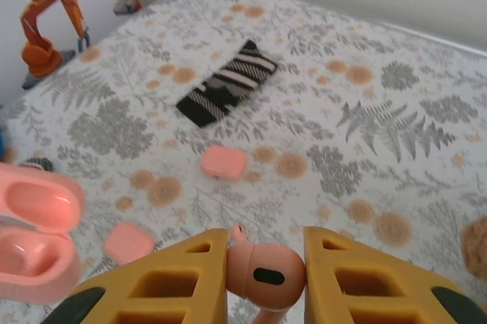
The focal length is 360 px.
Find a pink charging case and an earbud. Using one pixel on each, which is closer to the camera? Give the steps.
Pink charging case: pixel (28, 263), depth: about 13.4 cm
Earbud: pixel (266, 272), depth: about 8.1 cm
Depths: 8.1 < 13.4
Answer: earbud
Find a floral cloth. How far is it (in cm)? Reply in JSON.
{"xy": [387, 138], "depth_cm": 49.4}
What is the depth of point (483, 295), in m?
0.362
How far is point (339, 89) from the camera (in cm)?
56.0
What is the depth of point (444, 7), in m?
0.613
